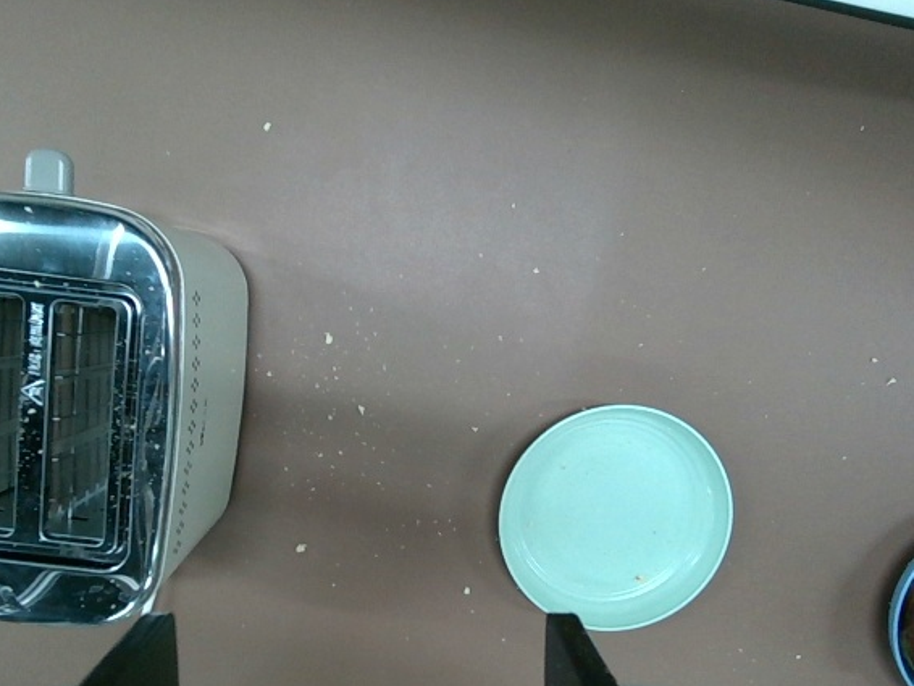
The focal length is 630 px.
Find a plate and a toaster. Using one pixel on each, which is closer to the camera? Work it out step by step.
Plate: pixel (614, 518), depth ~ 54.2 cm
Toaster: pixel (76, 341), depth ~ 36.1 cm
Comparison: 36.1 < 54.2
Answer: toaster
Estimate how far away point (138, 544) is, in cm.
36.2
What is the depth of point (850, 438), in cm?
54.2
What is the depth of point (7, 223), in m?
0.33
